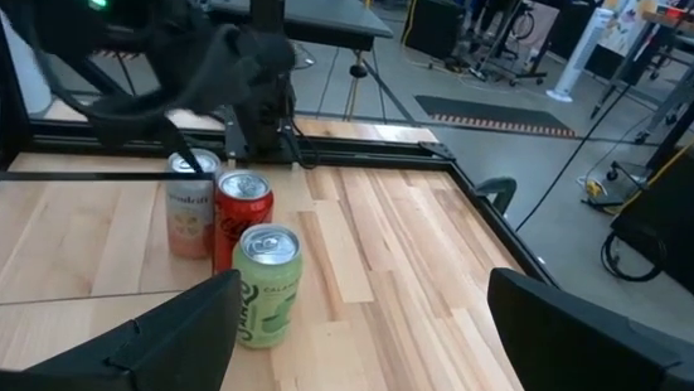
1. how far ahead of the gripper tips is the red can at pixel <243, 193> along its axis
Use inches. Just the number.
12.2
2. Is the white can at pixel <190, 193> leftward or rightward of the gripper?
left
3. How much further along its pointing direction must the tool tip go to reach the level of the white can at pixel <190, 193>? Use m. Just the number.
0.321
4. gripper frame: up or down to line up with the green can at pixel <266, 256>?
down
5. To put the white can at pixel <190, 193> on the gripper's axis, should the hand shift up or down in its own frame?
down
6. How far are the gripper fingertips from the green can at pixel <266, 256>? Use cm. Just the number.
25.9
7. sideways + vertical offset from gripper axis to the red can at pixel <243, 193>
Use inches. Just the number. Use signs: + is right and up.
-4.1, -2.9
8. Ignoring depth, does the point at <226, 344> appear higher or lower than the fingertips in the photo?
lower
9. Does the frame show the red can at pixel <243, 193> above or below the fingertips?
above
